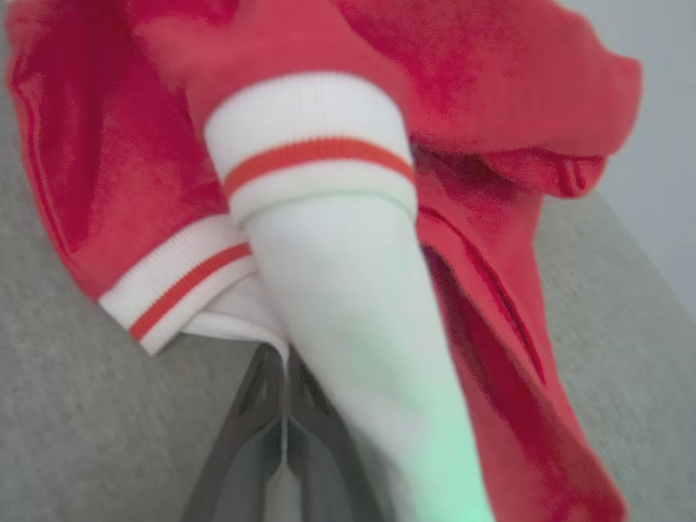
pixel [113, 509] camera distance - 8 cm
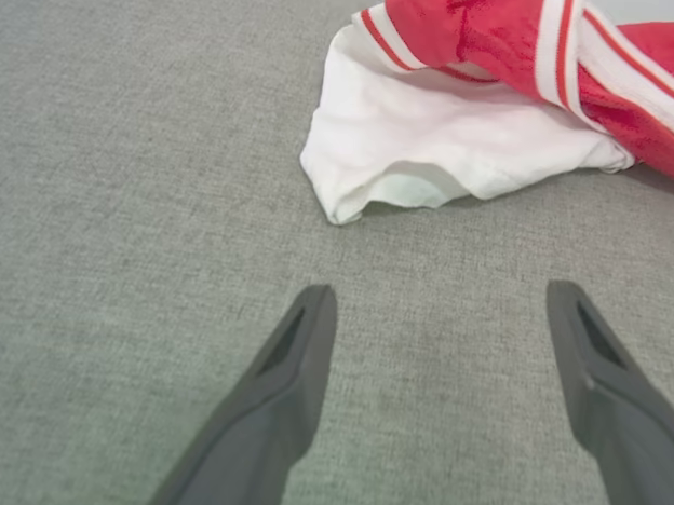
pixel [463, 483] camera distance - 14 cm
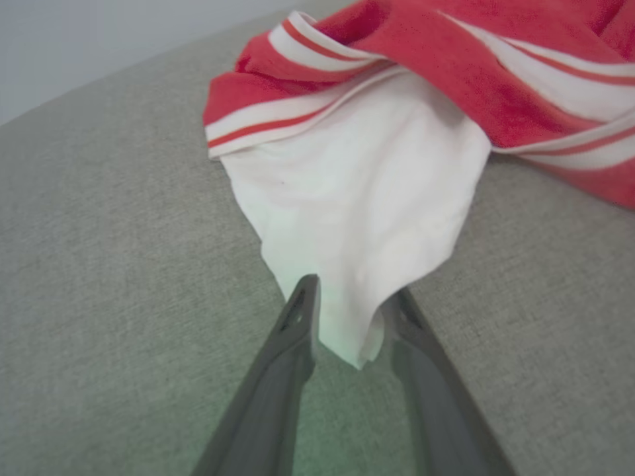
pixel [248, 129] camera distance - 16 cm
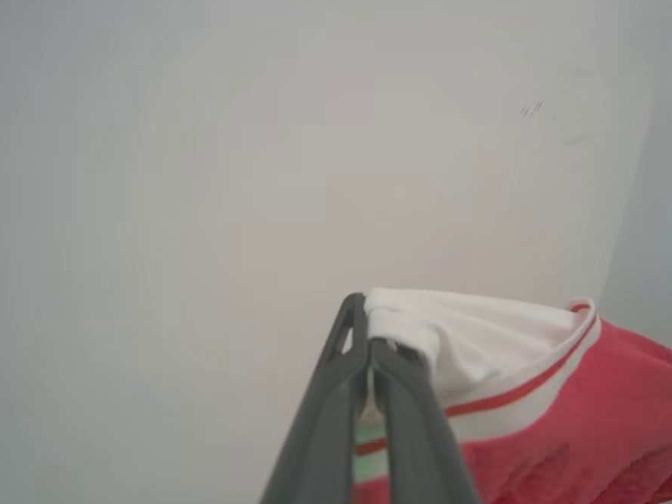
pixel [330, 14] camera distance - 30 cm
